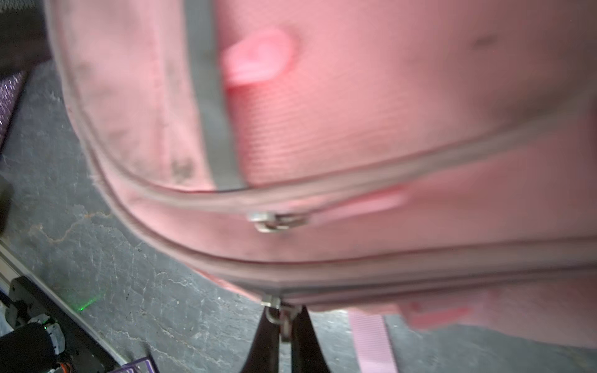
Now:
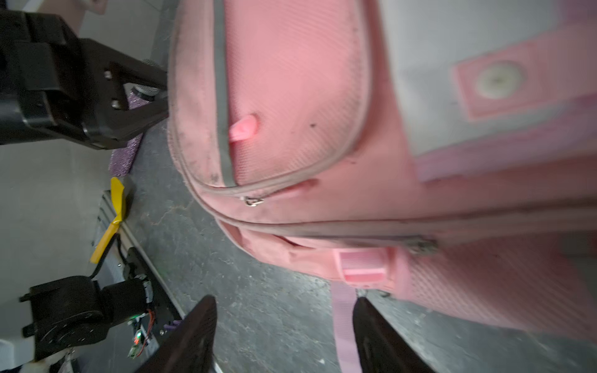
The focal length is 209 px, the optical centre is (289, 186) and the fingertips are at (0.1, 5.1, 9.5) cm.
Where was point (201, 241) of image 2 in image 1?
[139, 260]
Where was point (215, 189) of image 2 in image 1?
[183, 195]
